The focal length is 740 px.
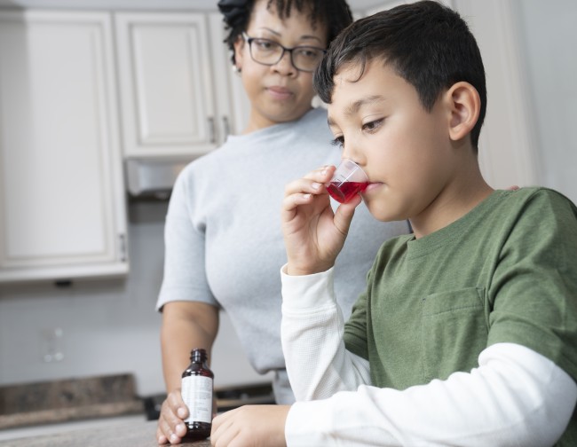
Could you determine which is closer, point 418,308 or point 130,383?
point 418,308

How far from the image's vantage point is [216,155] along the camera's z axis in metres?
1.42

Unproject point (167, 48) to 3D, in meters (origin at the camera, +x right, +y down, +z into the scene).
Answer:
(-0.53, -0.77, 3.23)

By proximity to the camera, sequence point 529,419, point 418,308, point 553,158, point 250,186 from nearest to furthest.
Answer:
point 529,419, point 418,308, point 250,186, point 553,158

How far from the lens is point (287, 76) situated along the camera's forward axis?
130 cm

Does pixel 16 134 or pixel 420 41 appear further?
pixel 16 134

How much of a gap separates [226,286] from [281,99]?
35cm

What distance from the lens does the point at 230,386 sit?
3139 mm

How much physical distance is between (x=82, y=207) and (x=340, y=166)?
94.8 inches

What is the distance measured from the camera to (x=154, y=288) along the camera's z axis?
135 inches

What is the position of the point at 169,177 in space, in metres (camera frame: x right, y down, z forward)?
(-0.49, -0.19, 3.03)

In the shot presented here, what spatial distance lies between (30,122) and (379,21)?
248 centimetres

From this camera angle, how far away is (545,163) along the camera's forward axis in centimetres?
276

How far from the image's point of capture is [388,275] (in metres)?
0.95

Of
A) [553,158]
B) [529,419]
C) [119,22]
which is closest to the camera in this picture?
[529,419]

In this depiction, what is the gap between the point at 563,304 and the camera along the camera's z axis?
62cm

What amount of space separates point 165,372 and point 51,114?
2.09 meters

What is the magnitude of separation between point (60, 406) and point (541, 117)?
2260 mm

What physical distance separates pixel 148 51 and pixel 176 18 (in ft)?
0.66

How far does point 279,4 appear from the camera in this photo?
1.32 metres

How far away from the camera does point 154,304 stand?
3385 mm

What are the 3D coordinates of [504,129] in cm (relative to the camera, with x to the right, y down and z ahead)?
(83, -36, 283)

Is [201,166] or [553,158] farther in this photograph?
[553,158]
